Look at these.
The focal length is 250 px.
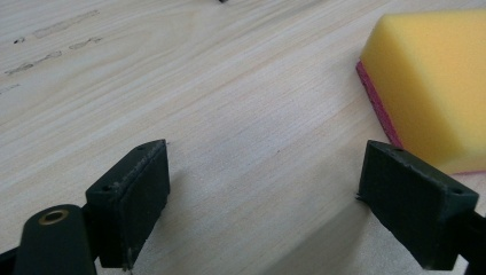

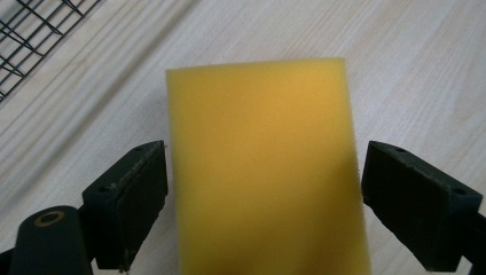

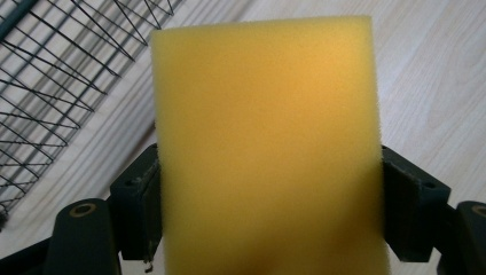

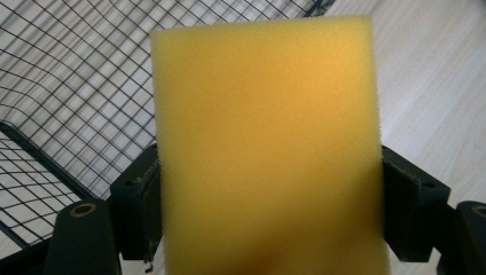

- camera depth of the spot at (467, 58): 222 millimeters
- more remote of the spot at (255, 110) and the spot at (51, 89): the spot at (51, 89)
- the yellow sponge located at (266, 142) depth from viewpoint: 73 millimeters
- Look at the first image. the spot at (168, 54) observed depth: 142 millimeters
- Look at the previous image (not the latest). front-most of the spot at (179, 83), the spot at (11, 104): the spot at (179, 83)
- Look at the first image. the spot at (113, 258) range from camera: 63 millimeters
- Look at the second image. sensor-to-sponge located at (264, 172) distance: 91 millimeters
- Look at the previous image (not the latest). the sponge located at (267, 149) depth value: 73 millimeters
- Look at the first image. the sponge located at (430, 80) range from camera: 93 millimeters
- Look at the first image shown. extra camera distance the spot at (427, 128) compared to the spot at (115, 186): 30 millimeters
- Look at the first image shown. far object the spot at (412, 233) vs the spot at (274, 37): the spot at (274, 37)
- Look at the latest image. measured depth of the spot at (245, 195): 74 millimeters
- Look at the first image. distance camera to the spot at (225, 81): 132 millimeters
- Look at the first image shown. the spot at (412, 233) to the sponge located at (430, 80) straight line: 58 millimeters
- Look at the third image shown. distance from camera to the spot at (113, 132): 155 millimeters
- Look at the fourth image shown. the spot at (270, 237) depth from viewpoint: 75 millimeters
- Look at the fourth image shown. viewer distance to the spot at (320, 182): 74 millimeters
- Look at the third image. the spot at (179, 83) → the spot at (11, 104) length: 146 millimeters
